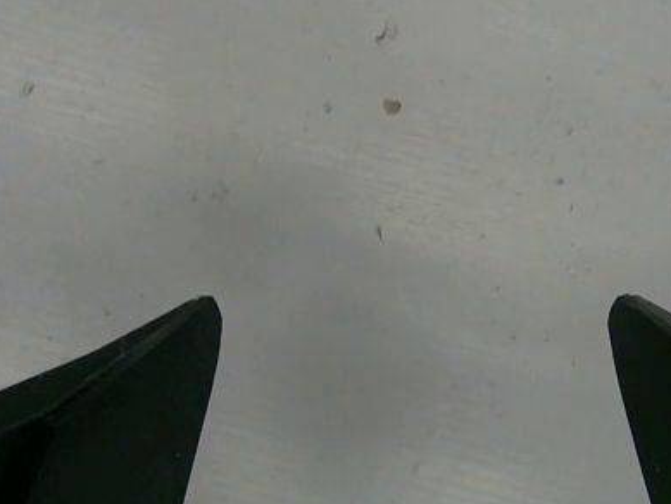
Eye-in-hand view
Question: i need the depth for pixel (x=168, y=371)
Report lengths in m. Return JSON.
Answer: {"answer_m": 0.125}

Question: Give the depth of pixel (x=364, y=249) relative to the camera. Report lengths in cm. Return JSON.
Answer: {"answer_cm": 25.4}

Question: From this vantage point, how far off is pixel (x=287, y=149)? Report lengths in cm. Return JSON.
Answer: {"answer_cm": 25.0}

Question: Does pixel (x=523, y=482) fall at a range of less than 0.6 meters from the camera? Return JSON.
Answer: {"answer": true}

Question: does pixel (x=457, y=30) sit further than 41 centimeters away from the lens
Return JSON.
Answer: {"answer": false}

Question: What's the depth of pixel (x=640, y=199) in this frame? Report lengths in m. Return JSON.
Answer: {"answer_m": 0.257}

